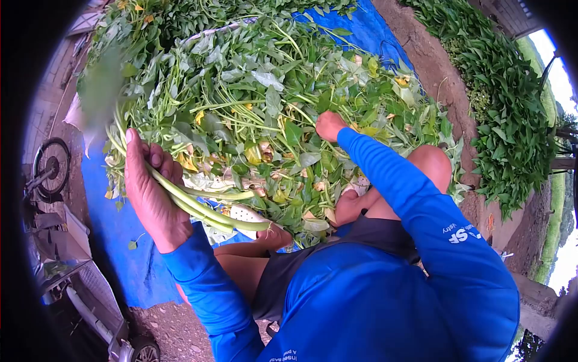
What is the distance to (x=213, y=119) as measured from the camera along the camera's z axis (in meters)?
0.52

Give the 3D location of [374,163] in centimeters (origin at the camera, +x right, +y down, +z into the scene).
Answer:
(14.3, -4.7, 36.8)

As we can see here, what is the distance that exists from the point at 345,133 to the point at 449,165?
0.897 feet

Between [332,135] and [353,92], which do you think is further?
[353,92]

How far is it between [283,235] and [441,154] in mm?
572

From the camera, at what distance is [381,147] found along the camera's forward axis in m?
0.37

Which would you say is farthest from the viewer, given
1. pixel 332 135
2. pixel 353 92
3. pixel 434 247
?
pixel 353 92

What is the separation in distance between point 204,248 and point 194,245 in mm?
23

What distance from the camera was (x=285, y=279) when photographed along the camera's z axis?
40.7 cm

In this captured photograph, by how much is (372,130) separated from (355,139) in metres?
0.28

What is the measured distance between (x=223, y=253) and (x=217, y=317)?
0.15 metres

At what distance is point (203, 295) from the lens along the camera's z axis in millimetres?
216

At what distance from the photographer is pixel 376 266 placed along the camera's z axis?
30.5 cm

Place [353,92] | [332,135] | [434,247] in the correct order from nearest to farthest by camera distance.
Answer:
[434,247] → [332,135] → [353,92]

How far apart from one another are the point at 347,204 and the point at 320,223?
119 mm

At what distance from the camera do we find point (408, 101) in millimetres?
651

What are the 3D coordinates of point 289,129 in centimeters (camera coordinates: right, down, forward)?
(-5.5, -18.5, 58.6)

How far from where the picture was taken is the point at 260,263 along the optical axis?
402 mm

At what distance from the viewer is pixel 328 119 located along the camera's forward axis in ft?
1.56

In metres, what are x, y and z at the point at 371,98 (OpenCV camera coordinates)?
(0.248, -0.332, 0.618)

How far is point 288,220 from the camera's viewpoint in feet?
2.36
